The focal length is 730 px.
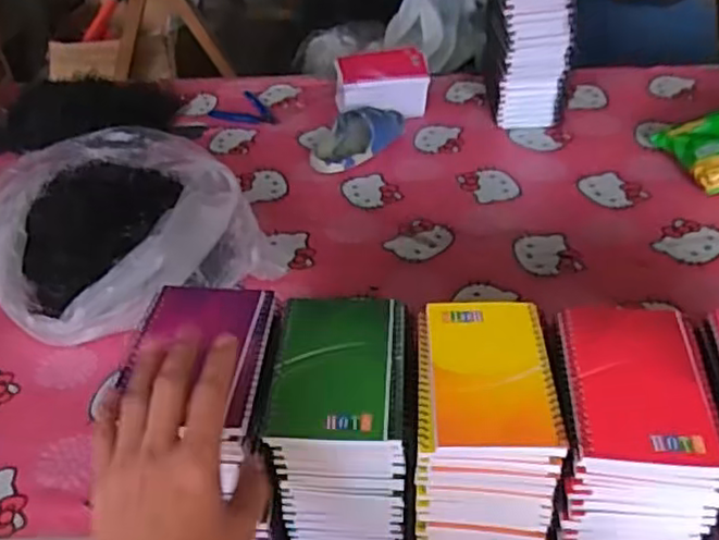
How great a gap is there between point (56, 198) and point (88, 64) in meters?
2.001

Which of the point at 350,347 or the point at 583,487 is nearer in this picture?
the point at 583,487

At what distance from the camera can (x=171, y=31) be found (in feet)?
8.366

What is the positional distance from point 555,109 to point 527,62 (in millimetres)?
93

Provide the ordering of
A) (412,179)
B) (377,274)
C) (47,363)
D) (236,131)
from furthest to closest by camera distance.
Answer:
(236,131) → (412,179) → (377,274) → (47,363)

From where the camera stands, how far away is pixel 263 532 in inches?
21.18

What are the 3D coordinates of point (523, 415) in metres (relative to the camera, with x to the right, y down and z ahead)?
(0.106, 0.094, 0.477)

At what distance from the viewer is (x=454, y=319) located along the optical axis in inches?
21.42

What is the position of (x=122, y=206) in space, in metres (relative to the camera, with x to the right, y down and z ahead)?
(-0.286, -0.077, 0.866)

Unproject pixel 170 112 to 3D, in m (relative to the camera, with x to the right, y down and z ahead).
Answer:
(-0.344, -0.286, 1.308)

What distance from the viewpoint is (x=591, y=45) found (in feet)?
6.481

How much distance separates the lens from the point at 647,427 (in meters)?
0.456

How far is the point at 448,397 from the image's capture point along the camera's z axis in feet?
1.618

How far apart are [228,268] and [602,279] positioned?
0.441 metres

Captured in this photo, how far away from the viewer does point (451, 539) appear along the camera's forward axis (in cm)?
52.8

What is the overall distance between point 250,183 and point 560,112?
483 millimetres

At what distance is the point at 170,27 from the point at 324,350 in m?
2.282

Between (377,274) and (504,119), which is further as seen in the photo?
(504,119)

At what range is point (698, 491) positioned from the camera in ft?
1.496

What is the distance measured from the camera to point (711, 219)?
934mm

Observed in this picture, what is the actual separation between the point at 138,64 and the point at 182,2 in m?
0.300

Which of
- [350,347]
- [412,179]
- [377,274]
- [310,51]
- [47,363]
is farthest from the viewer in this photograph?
[310,51]

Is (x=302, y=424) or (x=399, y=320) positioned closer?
(x=302, y=424)
